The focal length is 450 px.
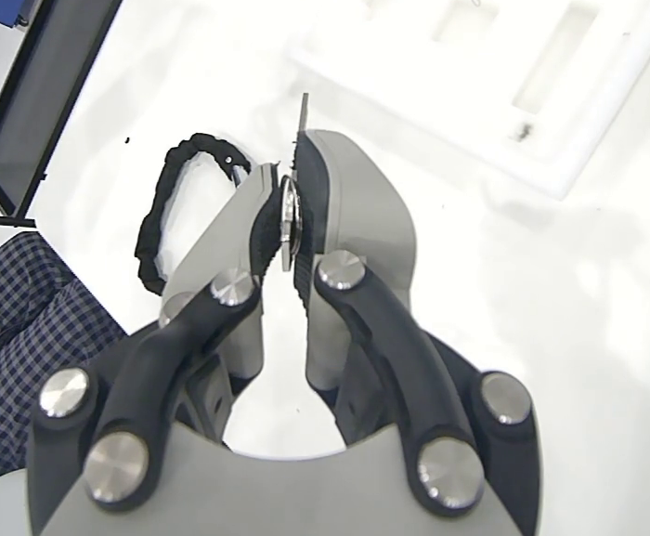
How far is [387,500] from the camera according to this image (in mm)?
66

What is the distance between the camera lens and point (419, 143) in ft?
1.390

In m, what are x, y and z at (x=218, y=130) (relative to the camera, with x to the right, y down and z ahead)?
(-0.137, -0.171, 0.534)

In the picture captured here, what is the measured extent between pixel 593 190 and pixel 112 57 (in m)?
0.672

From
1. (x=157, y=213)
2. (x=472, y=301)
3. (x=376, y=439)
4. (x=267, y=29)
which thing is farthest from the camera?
(x=157, y=213)

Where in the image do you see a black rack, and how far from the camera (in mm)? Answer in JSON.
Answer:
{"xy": [64, 62], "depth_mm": 1019}

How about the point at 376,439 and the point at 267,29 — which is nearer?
the point at 376,439

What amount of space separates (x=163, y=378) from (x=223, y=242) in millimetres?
35

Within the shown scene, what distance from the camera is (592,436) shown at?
1.221 feet

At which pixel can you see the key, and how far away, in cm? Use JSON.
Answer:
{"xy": [289, 220], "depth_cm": 11.5}

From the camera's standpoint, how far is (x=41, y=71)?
3.546 feet

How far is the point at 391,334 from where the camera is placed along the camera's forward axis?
82 mm

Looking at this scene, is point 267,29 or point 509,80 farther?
point 267,29

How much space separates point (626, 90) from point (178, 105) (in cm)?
50.4

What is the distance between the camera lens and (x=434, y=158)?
16.45 inches

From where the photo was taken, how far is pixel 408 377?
76 millimetres

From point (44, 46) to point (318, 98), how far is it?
1078mm

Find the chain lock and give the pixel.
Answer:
(175, 202)

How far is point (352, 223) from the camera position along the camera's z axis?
99 mm

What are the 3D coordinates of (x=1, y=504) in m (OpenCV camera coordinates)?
(-0.300, 0.220, 0.435)
